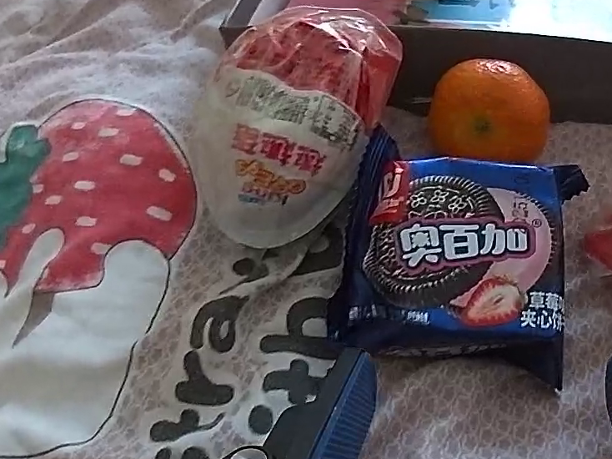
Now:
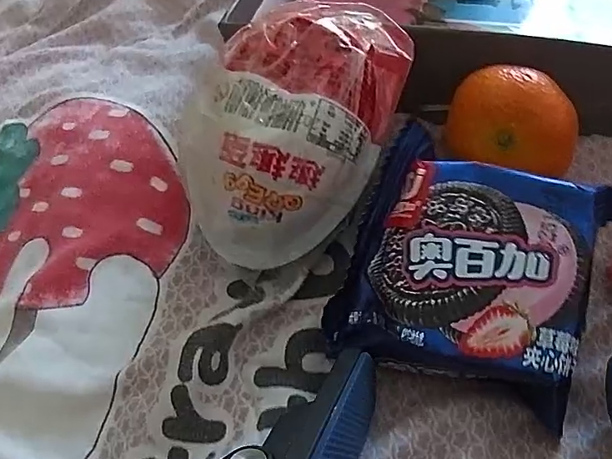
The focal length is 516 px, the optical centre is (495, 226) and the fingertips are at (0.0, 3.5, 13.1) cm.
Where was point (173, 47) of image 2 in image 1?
[173, 52]
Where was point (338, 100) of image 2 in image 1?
[337, 96]
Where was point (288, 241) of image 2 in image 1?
[290, 222]
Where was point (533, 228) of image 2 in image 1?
[506, 208]
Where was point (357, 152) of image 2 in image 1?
[353, 142]
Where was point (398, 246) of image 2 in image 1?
[389, 239]
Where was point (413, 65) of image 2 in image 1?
[401, 64]
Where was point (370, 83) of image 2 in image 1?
[365, 81]
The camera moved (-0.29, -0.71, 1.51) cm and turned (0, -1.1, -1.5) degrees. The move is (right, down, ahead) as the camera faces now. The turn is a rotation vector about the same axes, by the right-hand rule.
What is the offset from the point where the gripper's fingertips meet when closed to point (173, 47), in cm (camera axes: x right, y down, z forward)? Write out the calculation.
Match in image 1: (173, 52)
Lens distortion: too large to triangulate
Depth ≈ 18.4 cm
Right of the camera ≈ -14.1 cm
Down from the camera ≈ -7.8 cm
Offset = (right, down, depth) − fingertips = (-14.1, -7.8, 18.4) − (0.0, 3.5, 13.1) = (-14.1, -11.3, 5.3) cm
Between the fingers? no
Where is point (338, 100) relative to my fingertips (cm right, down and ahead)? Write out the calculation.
Match in image 1: (337, 96)
Lens distortion: too large to triangulate
Depth ≈ 11.6 cm
Right of the camera ≈ -3.7 cm
Down from the camera ≈ -3.0 cm
Offset = (right, down, depth) − fingertips = (-3.7, -3.0, 11.6) − (0.0, 3.5, 13.1) = (-3.7, -6.5, -1.5) cm
Between the fingers? no
